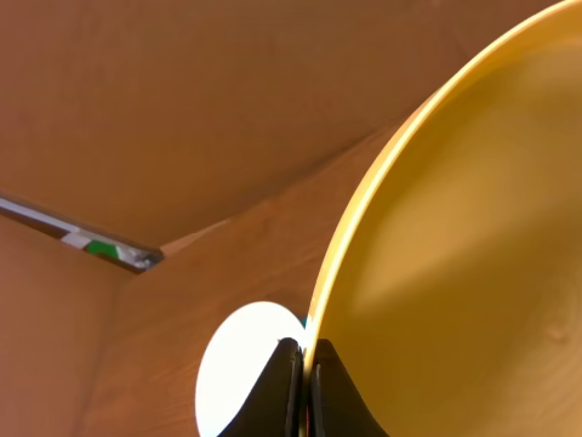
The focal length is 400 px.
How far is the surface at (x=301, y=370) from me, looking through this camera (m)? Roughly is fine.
0.08
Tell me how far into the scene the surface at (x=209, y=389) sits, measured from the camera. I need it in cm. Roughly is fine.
50
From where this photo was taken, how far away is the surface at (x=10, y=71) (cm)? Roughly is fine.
52
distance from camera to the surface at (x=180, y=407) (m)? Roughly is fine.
0.58
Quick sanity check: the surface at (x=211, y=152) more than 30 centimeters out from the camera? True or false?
true
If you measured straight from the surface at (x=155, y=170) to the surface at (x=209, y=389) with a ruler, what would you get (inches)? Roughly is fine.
15
